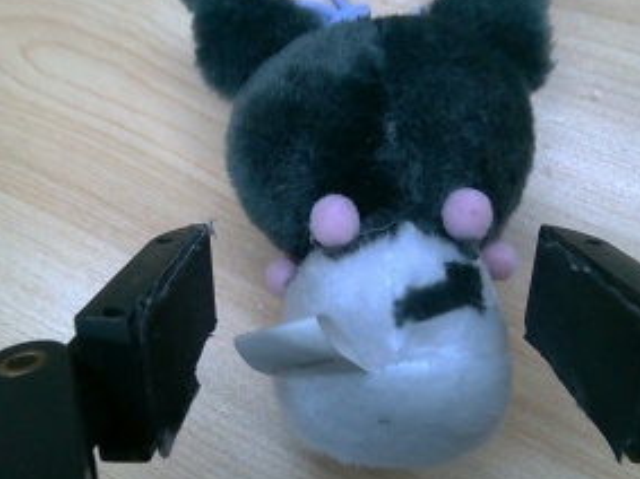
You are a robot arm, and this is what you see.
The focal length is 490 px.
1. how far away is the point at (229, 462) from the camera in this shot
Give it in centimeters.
14.0 cm
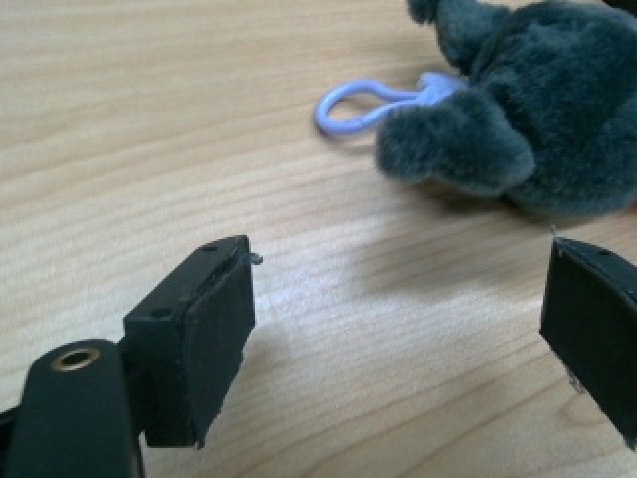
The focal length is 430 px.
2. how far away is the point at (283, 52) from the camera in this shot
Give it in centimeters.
17.5 cm
